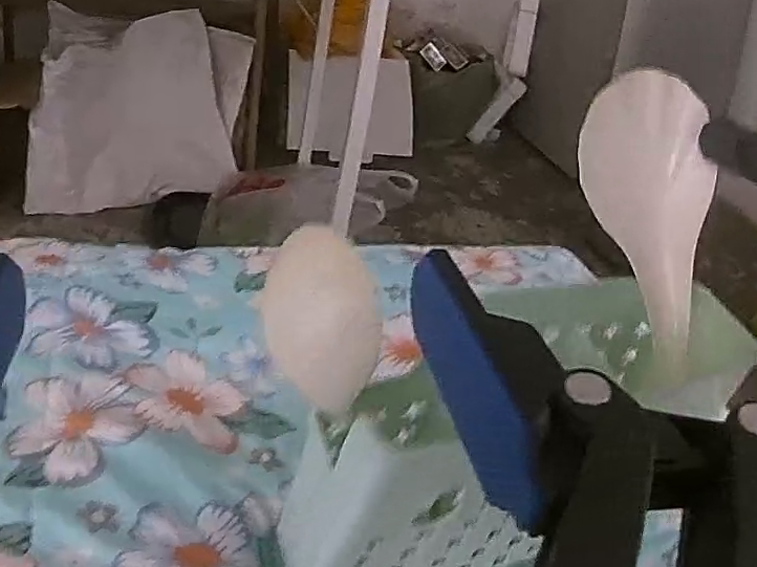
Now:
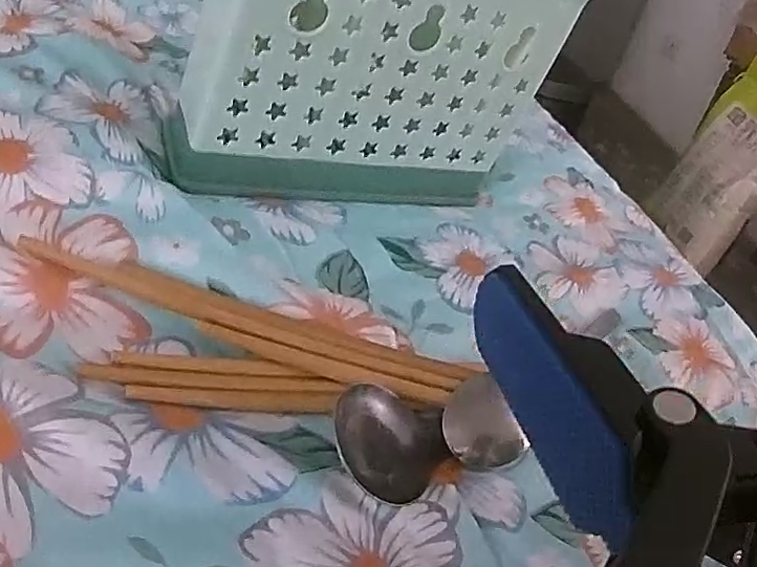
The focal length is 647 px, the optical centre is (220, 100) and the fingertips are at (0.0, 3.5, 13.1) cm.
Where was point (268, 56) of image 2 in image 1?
[382, 550]
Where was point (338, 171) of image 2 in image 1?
out of view
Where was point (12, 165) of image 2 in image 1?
out of view
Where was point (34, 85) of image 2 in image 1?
[107, 535]
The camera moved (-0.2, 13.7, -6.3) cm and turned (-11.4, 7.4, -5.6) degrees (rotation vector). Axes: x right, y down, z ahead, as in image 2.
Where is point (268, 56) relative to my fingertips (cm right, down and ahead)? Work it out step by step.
In image 1: (382, 550)
Lens distortion: too large to triangulate
Depth ≈ 27.0 cm
Right of the camera = (x − centre x) × depth / focal length = (268 − 220) × 27.0 / 647 = 2.0 cm
Down from the camera = (y − centre y) × depth / focal length = (56 − 100) × 27.0 / 647 = -1.8 cm
From the fingertips = (right, down, depth) − fingertips = (2.0, -1.8, 27.0) − (0.0, 3.5, 13.1) = (2.0, -5.3, 13.9) cm
Between the fingers? no
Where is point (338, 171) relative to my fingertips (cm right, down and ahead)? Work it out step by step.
In image 1: out of view, so can't triangulate
Depth ≈ 31.6 cm
Right of the camera = (x − centre x) × depth / focal length = (338 − 220) × 31.6 / 647 = 5.8 cm
Down from the camera = (y − centre y) × depth / focal length = (171 − 100) × 31.6 / 647 = 3.5 cm
From the fingertips = (right, down, depth) − fingertips = (5.8, 3.5, 31.6) − (0.0, 3.5, 13.1) = (5.8, 0.0, 18.5) cm
Between the fingers? no
